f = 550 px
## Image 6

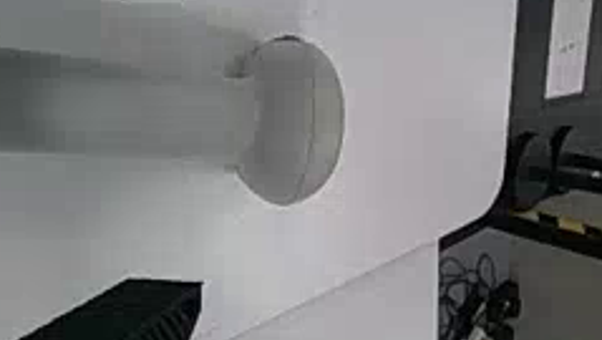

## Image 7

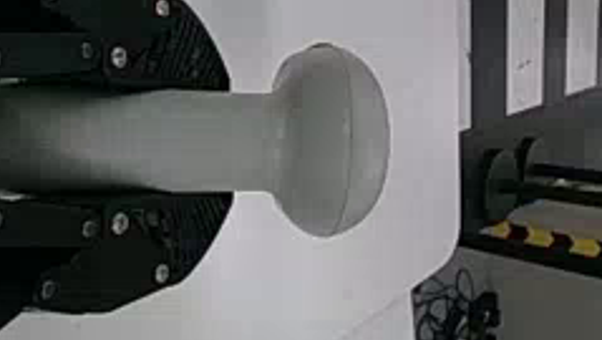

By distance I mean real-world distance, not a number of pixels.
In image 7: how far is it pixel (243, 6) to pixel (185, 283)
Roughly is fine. 17 centimeters
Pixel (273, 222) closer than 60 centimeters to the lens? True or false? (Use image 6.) true
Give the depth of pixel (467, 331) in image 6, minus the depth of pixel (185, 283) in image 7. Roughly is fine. 164 centimeters
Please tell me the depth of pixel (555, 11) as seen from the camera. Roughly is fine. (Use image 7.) 253 centimeters
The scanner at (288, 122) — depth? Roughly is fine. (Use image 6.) 20 centimeters
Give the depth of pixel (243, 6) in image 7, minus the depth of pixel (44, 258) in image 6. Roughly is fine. 10 centimeters
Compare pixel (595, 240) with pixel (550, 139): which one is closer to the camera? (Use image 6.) pixel (595, 240)
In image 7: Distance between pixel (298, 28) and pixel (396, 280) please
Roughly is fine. 25 centimeters
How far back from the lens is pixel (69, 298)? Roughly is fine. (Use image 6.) 24 centimeters
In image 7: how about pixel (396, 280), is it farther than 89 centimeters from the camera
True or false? false
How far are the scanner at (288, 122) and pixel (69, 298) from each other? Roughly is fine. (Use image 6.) 12 centimeters
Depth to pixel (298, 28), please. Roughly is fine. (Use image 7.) 37 centimeters
